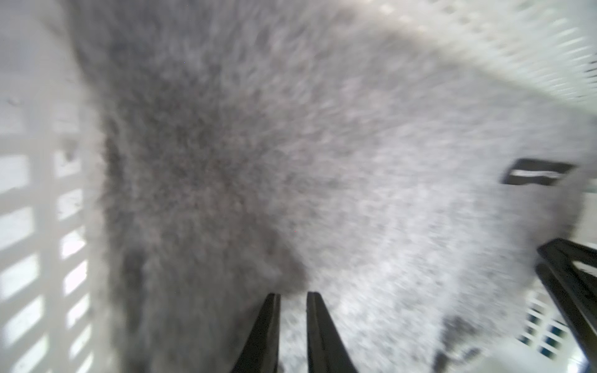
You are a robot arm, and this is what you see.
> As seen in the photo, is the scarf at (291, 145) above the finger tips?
Yes
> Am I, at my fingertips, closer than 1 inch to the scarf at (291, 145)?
No
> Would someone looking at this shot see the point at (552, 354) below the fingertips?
Yes
